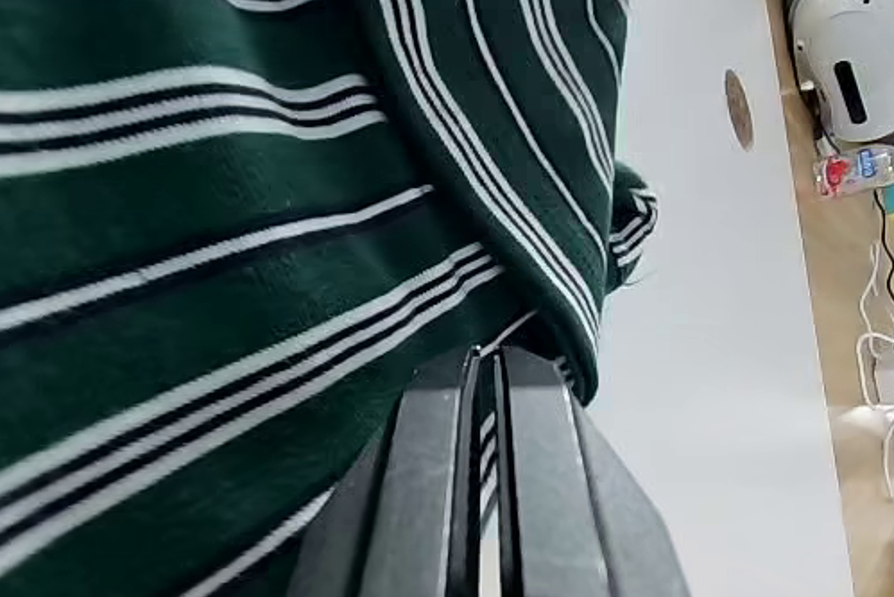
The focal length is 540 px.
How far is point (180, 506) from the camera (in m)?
0.069
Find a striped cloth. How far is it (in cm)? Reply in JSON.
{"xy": [269, 124], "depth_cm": 9.4}
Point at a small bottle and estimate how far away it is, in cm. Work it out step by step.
Position in the image: (878, 165)
Endpoints: (865, 146), (876, 189)
Span in pixels = √((876 − 865)² + (189 − 146)²) = 44 px
Physical span ≈ 3.9 cm
Distance = focal length × physical span / span in pixels = 540 × 3.9 / 44 = 47.9 cm
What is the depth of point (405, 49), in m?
0.110
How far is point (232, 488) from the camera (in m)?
0.074
